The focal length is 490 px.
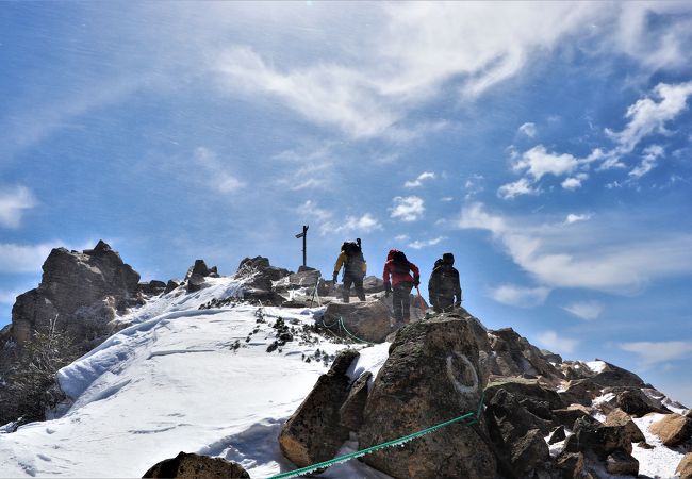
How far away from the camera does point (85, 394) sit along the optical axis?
38.3ft

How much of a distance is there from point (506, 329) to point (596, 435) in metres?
8.36

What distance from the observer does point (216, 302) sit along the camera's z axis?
17.9 meters

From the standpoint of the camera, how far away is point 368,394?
283 inches

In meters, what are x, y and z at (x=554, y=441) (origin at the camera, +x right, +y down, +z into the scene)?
(3.10, 3.01, 7.31)

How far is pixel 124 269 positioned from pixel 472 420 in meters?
30.6

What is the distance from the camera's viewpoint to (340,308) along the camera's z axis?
1471 cm

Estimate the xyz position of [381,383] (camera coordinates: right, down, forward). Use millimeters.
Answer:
(503, 2033, 6910)

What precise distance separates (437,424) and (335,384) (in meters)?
1.75

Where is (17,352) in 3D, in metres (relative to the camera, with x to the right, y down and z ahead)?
(-17.43, 6.02, 26.02)

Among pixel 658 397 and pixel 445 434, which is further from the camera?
pixel 658 397

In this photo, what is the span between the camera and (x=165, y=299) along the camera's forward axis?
26.6 meters

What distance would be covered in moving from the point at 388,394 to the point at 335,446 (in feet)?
3.57

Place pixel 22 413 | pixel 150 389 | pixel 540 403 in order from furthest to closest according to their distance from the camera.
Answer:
pixel 22 413
pixel 150 389
pixel 540 403

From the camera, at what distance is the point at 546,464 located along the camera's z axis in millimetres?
6613

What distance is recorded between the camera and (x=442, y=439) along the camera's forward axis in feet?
21.2

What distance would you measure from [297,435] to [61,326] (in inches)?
999

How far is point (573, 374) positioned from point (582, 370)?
862mm

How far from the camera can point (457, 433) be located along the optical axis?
6570 millimetres

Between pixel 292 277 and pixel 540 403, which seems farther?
pixel 292 277

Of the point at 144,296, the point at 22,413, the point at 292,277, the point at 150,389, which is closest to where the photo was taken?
the point at 150,389

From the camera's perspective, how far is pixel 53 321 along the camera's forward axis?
26.8 metres
